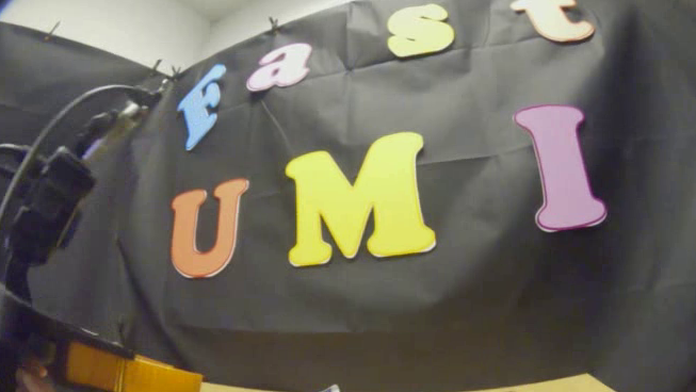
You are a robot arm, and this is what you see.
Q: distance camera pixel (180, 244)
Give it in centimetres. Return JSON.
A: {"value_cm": 101.9}
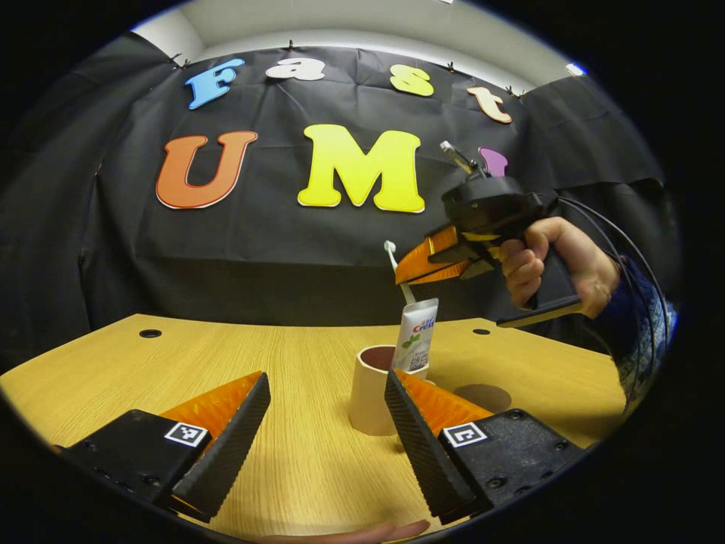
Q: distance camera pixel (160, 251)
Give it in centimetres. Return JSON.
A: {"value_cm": 45.9}
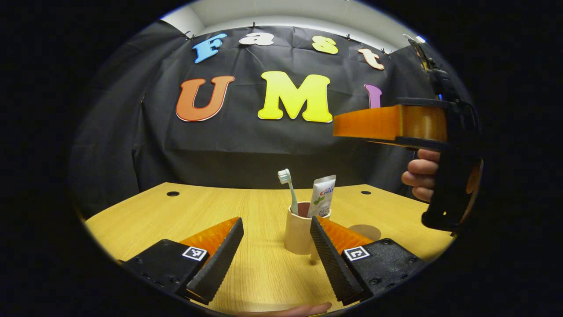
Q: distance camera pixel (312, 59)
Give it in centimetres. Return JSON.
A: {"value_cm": 57.6}
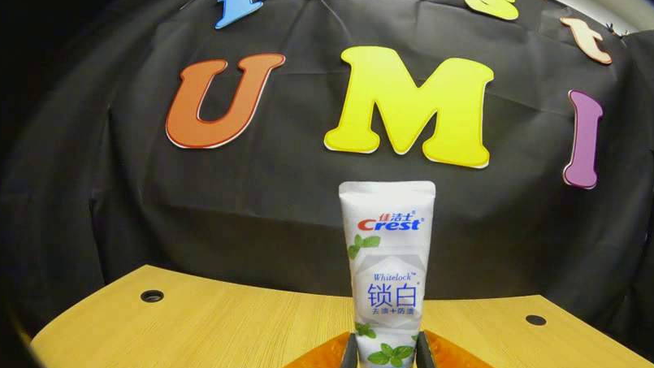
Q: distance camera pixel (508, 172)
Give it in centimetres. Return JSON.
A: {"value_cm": 45.2}
